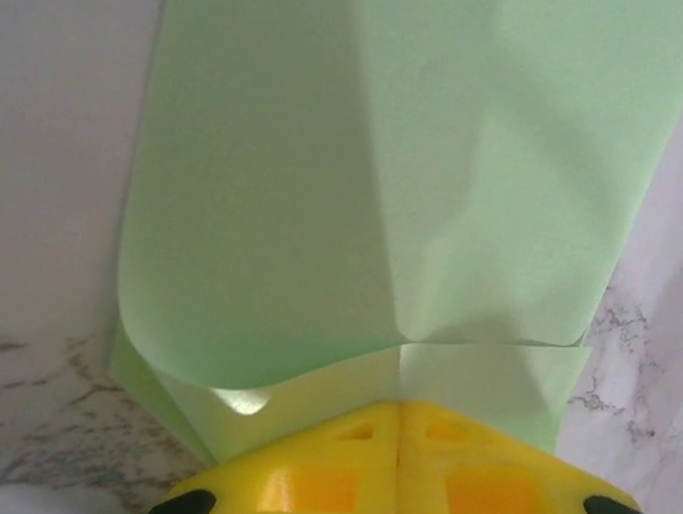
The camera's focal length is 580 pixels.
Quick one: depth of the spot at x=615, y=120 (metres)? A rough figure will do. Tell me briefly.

0.10m, roughly.

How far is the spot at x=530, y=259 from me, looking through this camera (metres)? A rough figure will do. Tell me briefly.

Its depth is about 0.10m.

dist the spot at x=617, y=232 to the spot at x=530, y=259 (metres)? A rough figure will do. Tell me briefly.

Best guess: 0.03m.

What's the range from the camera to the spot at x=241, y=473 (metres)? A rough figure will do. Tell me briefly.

Looks like 0.07m.

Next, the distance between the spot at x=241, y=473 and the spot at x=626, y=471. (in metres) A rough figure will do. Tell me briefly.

Somewhere around 0.16m.

